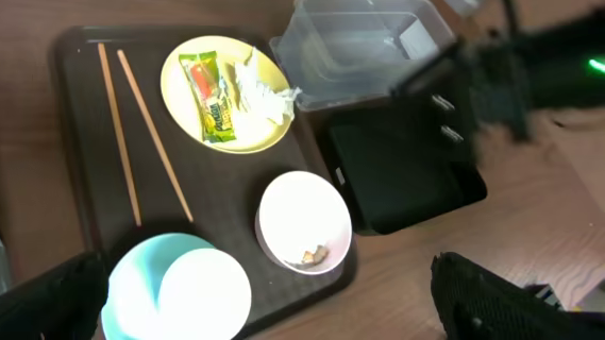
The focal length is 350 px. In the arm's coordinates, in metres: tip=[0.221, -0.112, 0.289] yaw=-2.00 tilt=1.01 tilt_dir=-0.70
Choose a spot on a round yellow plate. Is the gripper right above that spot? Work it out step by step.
Round yellow plate: at (261, 133)
Spot straight below the gripper: (157, 312)
Offset right in the picture ≈ 0.114 m
Offset up in the picture ≈ 0.231 m
Picture right, in the arm's axes = (cos(yaw), sin(yaw)) = (cos(-2.00), sin(-2.00)) = (-0.416, -0.909)
Picture up, in the arm's axes = (-sin(yaw), cos(yaw)) = (0.909, -0.416)
Move = offset right * picture right + offset up * picture up = 0.114 * (-0.416, -0.909) + 0.231 * (0.909, -0.416) = (0.163, -0.200) m
Target = tip + move = (0.221, -0.112) + (0.163, -0.200) = (0.384, -0.312) m
Distance to move = sqrt(0.163^2 + (-0.200)^2) = 0.258 m
Lined up (within 0.02 m)? 0.258 >= 0.02, so no
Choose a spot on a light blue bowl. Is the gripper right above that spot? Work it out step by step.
Light blue bowl: at (129, 311)
Spot straight below the gripper: (157, 312)
Offset right in the picture ≈ -0.016 m
Offset up in the picture ≈ 0.004 m
Picture right, in the arm's axes = (cos(yaw), sin(yaw)) = (cos(-2.00), sin(-2.00)) = (-0.416, -0.909)
Picture up, in the arm's axes = (-sin(yaw), cos(yaw)) = (0.909, -0.416)
Move = offset right * picture right + offset up * picture up = -0.016 * (-0.416, -0.909) + 0.004 * (0.909, -0.416) = (0.010, 0.013) m
Target = tip + move = (0.221, -0.112) + (0.010, 0.013) = (0.231, -0.099) m
Distance to move = sqrt(0.010^2 + 0.013^2) = 0.016 m
Lined up (within 0.02 m)? 0.016 < 0.02, so yes
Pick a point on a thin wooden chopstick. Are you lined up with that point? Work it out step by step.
Thin wooden chopstick: at (121, 53)
Spot straight below the gripper: (157, 312)
Offset right in the picture ≈ -0.080 m
Offset up in the picture ≈ 0.303 m
Picture right, in the arm's axes = (cos(yaw), sin(yaw)) = (cos(-2.00), sin(-2.00)) = (-0.416, -0.909)
Picture up, in the arm's axes = (-sin(yaw), cos(yaw)) = (0.909, -0.416)
Move = offset right * picture right + offset up * picture up = -0.080 * (-0.416, -0.909) + 0.303 * (0.909, -0.416) = (0.309, -0.053) m
Target = tip + move = (0.221, -0.112) + (0.309, -0.053) = (0.530, -0.165) m
Distance to move = sqrt(0.309^2 + (-0.053)^2) = 0.314 m
Lined up (within 0.02 m)? 0.314 >= 0.02, so no
